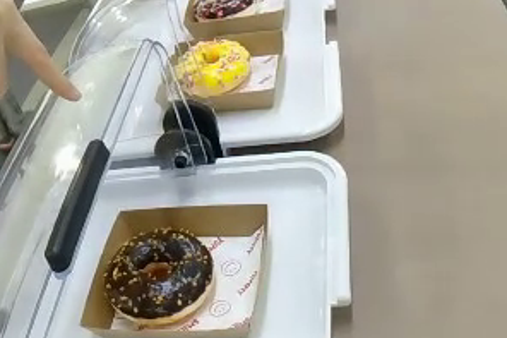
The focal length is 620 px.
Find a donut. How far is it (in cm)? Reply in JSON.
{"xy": [158, 280], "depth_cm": 50.5}
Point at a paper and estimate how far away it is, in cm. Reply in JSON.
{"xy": [237, 254], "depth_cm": 54.1}
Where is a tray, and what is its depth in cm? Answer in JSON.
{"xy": [305, 110], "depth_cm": 66.0}
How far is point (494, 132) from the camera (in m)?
0.601
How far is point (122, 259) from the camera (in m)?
0.519
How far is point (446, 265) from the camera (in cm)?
50.0
